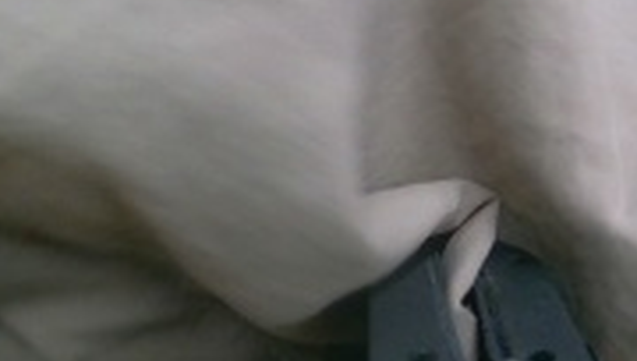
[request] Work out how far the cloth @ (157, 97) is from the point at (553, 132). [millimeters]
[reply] about 50 millimeters
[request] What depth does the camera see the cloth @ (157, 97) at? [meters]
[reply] about 0.094 meters
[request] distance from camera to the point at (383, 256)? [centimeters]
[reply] about 9.8 centimeters
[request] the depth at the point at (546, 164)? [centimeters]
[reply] about 10.1 centimeters
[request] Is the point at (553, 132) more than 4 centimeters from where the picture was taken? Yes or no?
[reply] yes
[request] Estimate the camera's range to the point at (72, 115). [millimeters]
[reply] about 94 millimeters
